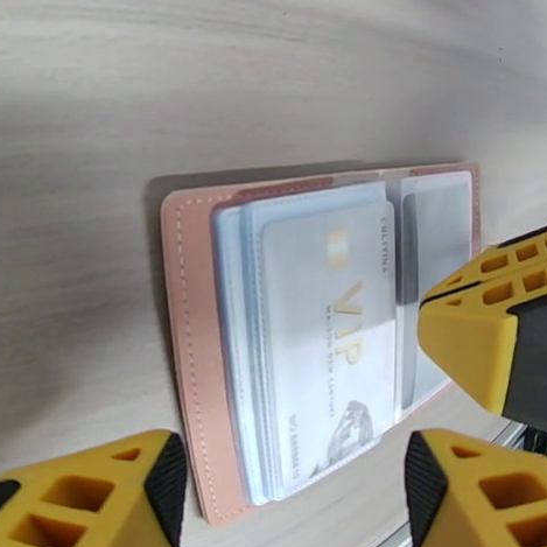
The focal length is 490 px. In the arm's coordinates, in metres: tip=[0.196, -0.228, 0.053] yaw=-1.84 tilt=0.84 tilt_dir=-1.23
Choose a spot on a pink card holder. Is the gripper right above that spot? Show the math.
Pink card holder: pixel (187, 209)
Spot straight below the gripper: (173, 401)
Offset right in the image ≈ 0.002 m
Offset up in the image ≈ 0.051 m
Image right, in the arm's axes = (cos(yaw), sin(yaw)) = (cos(-1.84), sin(-1.84)) = (-0.266, -0.964)
Image up, in the arm's axes = (-sin(yaw), cos(yaw)) = (0.964, -0.266)
Move = offset right * image right + offset up * image up = 0.002 * (-0.266, -0.964) + 0.051 * (0.964, -0.266) = (0.049, -0.015) m
New position = tip + move = (0.196, -0.228) + (0.049, -0.015) = (0.245, -0.243) m
Distance to move = sqrt(0.049^2 + (-0.015)^2) = 0.051 m
Lined up (within 0.02 m)? 0.051 >= 0.02, so no
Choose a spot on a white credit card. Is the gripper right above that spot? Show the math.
White credit card: pixel (329, 264)
Spot straight below the gripper: (173, 401)
Offset right in the image ≈ 0.045 m
Offset up in the image ≈ 0.035 m
Image right, in the arm's axes = (cos(yaw), sin(yaw)) = (cos(-1.84), sin(-1.84)) = (-0.266, -0.964)
Image up, in the arm's axes = (-sin(yaw), cos(yaw)) = (0.964, -0.266)
Move = offset right * image right + offset up * image up = 0.045 * (-0.266, -0.964) + 0.035 * (0.964, -0.266) = (0.022, -0.053) m
New position = tip + move = (0.196, -0.228) + (0.022, -0.053) = (0.218, -0.281) m
Distance to move = sqrt(0.022^2 + (-0.053)^2) = 0.057 m
Lined up (within 0.02 m)? 0.057 >= 0.02, so no
